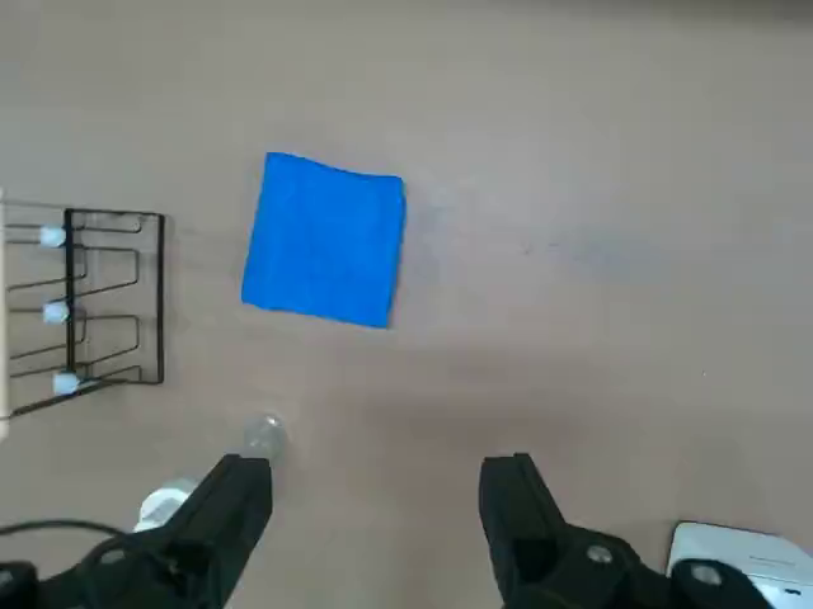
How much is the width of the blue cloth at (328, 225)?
17.8 cm.
